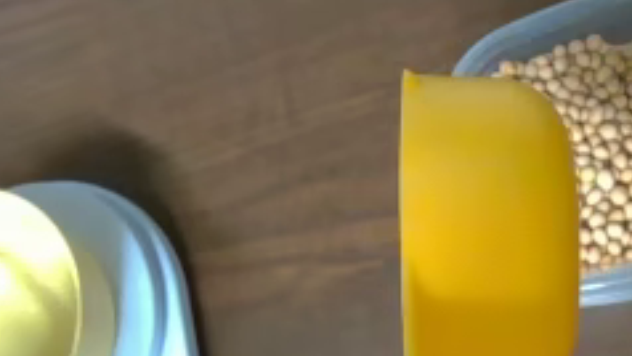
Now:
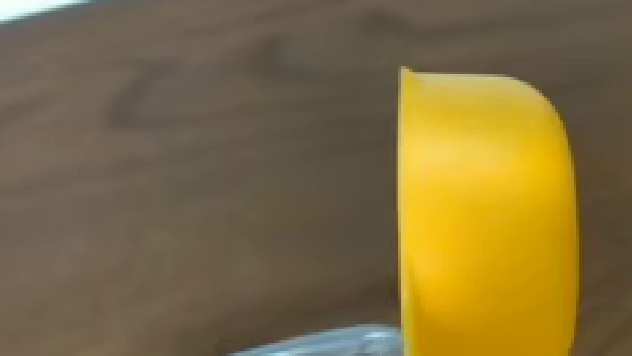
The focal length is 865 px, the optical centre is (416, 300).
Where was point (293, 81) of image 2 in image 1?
out of view
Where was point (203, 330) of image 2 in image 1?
out of view
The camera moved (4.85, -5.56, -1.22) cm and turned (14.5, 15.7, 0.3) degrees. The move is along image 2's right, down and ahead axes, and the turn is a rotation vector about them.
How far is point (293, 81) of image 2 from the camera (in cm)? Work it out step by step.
In image 1: out of view, so can't triangulate
Depth by eye ~ 52.7 cm
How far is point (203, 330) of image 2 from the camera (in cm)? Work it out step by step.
In image 1: out of view, so can't triangulate
Depth by eye ~ 46.1 cm
